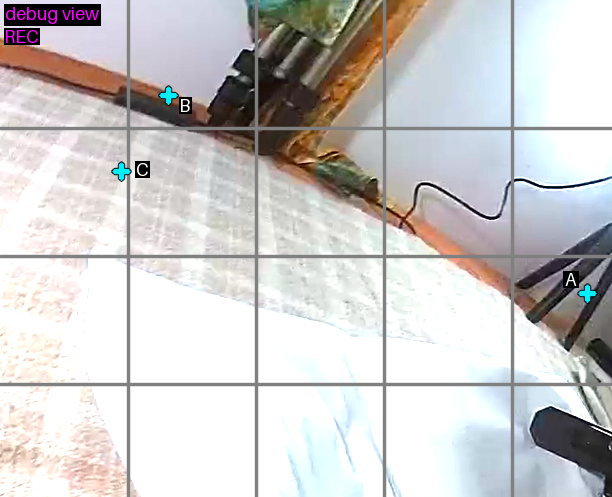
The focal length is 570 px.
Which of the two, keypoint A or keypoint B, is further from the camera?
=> My answer is keypoint A.
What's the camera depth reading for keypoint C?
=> 13.9 in, roughly.
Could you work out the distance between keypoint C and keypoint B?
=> roughly 7.3 in
